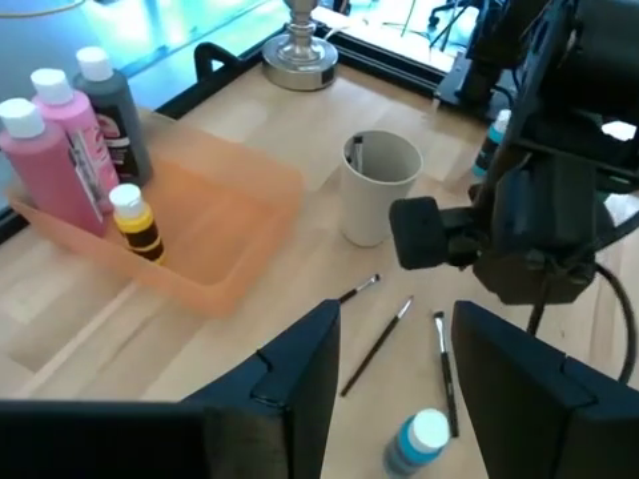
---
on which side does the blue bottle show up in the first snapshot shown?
right
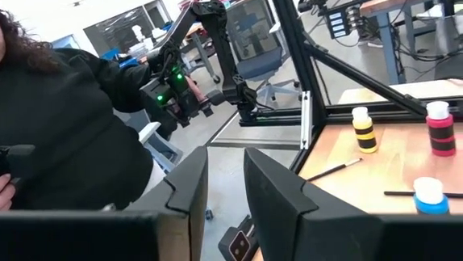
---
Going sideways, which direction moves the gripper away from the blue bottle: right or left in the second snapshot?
left
